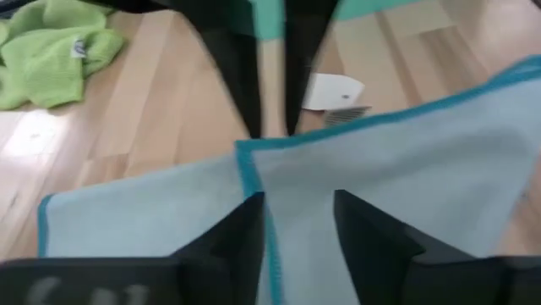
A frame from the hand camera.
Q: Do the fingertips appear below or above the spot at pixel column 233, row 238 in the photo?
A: Above.
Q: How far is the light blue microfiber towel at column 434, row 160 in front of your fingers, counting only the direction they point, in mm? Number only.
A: 47
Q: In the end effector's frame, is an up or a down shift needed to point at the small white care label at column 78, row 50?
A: up
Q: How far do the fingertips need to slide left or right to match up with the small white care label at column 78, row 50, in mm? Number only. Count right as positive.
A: -219
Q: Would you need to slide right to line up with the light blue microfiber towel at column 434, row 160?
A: Yes.
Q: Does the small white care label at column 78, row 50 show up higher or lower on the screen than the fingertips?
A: Higher.
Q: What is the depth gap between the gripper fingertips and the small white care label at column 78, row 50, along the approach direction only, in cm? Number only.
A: 21.2
